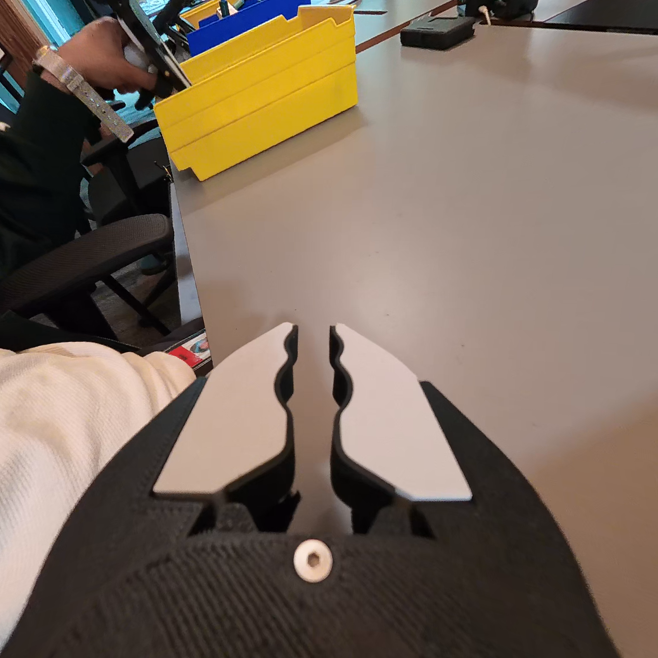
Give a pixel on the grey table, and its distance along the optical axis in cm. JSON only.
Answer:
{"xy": [466, 214], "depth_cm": 28.0}

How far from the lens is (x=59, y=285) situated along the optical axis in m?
0.329

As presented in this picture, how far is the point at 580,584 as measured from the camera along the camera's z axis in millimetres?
52

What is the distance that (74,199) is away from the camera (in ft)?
1.390

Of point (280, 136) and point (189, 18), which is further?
point (189, 18)

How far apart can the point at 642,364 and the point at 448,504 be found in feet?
0.582

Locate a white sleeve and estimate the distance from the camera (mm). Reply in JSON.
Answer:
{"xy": [23, 456], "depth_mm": 165}

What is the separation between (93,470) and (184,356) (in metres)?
0.154

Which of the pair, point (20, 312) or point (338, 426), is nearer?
point (338, 426)

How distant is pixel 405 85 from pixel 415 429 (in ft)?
1.895

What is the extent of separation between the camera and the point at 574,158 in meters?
0.291

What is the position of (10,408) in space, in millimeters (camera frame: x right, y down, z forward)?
(-204, 52, 188)

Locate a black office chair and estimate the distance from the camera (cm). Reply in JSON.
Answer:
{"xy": [83, 254], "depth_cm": 35.0}

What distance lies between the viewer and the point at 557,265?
0.224 meters

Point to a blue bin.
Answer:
(249, 21)

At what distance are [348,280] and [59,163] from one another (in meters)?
0.424

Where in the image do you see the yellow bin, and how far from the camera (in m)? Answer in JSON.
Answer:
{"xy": [265, 105], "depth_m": 0.436}

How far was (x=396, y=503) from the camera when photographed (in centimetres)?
6.3

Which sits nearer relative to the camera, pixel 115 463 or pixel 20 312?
pixel 115 463

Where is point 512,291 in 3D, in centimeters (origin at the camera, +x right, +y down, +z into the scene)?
(12.3, -2.4, 21.9)

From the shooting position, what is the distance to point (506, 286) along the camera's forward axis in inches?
8.77

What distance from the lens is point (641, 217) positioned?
0.232 meters
